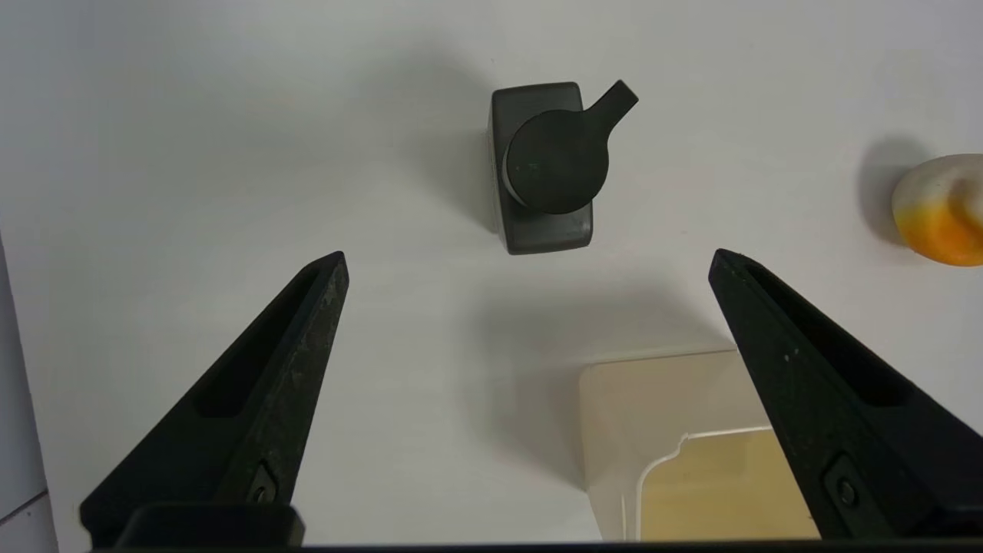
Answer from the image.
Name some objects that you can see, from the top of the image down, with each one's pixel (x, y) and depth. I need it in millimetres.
1. white and orange object: [938, 205]; 268 mm
2. black rectangular bottle: [523, 230]; 196 mm
3. beige plastic bin: [679, 448]; 195 mm

